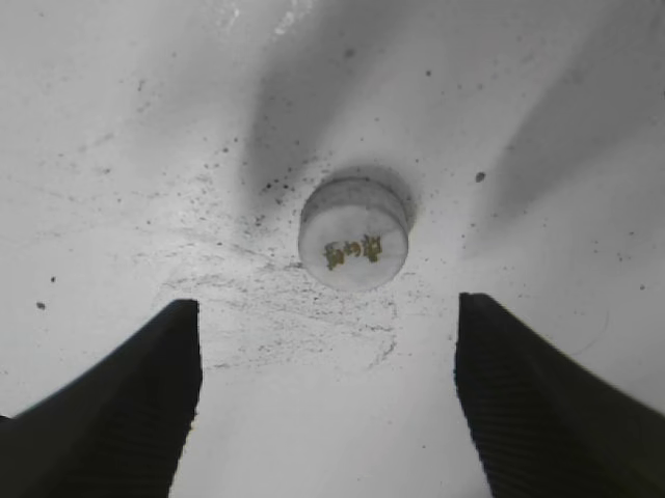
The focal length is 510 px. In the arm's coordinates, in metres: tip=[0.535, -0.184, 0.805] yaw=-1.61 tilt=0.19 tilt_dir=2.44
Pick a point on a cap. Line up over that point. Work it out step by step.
Cap: pixel (353, 232)
Where the gripper would land: (337, 286)
Error right in the picture ≈ 0.004 m
Error up in the picture ≈ 0.017 m
Picture right, in the arm's axes = (cos(yaw), sin(yaw)) = (cos(-1.61), sin(-1.61)) = (-0.039, -0.999)
Picture up, in the arm's axes = (-sin(yaw), cos(yaw)) = (0.999, -0.039)
Move = error right × picture right + error up × picture up = 0.004 × (-0.039, -0.999) + 0.017 × (0.999, -0.039) = (0.017, -0.005) m
New position = tip + move = (0.535, -0.184) + (0.017, -0.005) = (0.552, -0.189) m
Length of the move = √(0.017² + (-0.005)²) = 0.018 m
Lined up already (within 0.02 m)? 0.018 < 0.02, so yes
